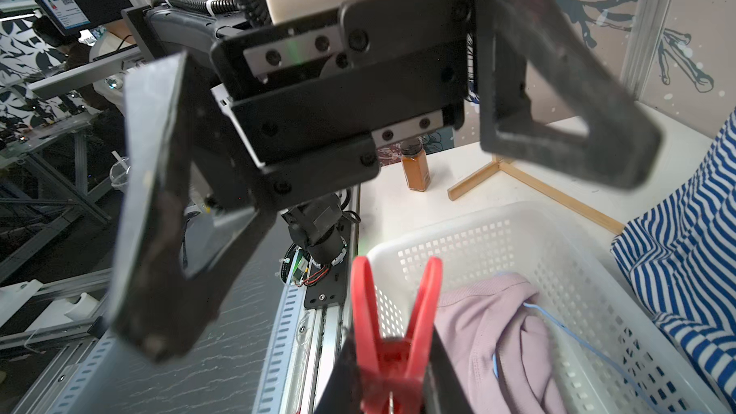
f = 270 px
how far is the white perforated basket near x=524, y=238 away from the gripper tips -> 36 cm
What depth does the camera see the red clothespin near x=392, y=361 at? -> 8 cm
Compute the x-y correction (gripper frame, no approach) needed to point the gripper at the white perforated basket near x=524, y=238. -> right: 19 cm / down: 16 cm
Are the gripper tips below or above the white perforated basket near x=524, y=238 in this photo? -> below
